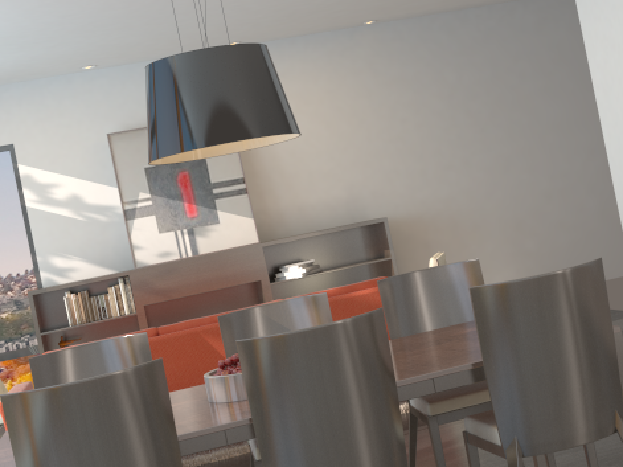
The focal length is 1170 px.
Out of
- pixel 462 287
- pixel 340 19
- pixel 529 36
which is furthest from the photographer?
pixel 529 36

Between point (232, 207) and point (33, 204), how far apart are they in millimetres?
1884

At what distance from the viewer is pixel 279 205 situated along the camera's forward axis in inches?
470

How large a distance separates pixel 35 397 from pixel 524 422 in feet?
4.97

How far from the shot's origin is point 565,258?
1239 centimetres

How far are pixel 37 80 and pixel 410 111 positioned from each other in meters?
3.71

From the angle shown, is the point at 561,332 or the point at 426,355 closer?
the point at 561,332

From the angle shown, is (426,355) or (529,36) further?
(529,36)

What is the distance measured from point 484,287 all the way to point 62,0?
5516 mm

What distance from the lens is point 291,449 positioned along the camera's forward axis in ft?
11.9

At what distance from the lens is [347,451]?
3640 mm

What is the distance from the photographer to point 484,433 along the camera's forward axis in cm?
401

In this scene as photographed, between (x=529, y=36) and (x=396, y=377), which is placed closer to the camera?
(x=396, y=377)

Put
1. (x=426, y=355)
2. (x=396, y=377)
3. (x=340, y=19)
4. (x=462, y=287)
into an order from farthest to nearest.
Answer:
(x=340, y=19)
(x=462, y=287)
(x=426, y=355)
(x=396, y=377)

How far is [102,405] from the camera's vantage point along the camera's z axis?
3.48 meters

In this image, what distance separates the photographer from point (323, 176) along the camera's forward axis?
1201 cm

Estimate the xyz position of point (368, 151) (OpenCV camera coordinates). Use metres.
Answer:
(0.59, -0.85, 12.09)

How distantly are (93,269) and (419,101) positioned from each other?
3701 millimetres

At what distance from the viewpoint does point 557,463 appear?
517 cm

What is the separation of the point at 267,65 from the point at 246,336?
1340 millimetres

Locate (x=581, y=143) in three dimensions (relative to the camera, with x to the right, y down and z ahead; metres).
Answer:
(2.91, -0.97, 12.45)

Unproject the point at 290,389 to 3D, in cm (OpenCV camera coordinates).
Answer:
(-6, 47, 360)

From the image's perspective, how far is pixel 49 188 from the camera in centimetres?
1161
